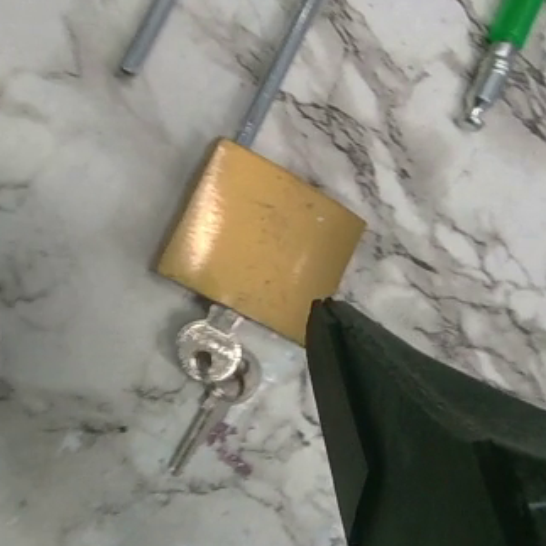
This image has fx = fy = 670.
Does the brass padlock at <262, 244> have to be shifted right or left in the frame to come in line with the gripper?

Left

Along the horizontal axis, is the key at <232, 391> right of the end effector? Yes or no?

Yes

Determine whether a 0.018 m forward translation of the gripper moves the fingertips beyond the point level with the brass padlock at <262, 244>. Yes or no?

No

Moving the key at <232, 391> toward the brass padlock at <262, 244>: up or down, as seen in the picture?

Up

